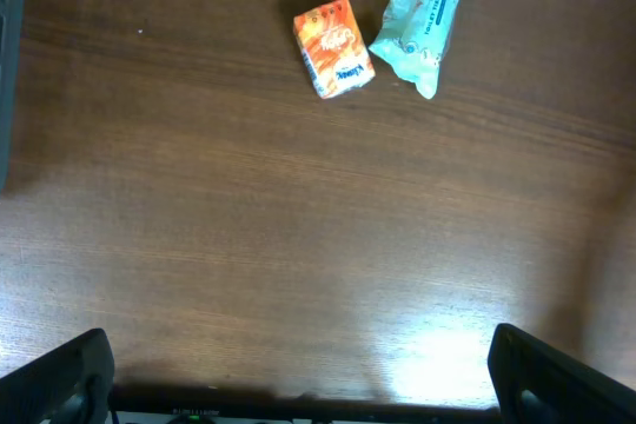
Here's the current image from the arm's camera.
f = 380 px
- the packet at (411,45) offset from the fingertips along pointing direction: 29.6 cm
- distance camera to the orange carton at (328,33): 34.0 cm
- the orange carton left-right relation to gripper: right
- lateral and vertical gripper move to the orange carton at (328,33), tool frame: right 2.2 cm; up 6.6 cm
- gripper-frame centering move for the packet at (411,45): right 9.5 cm; up 5.7 cm
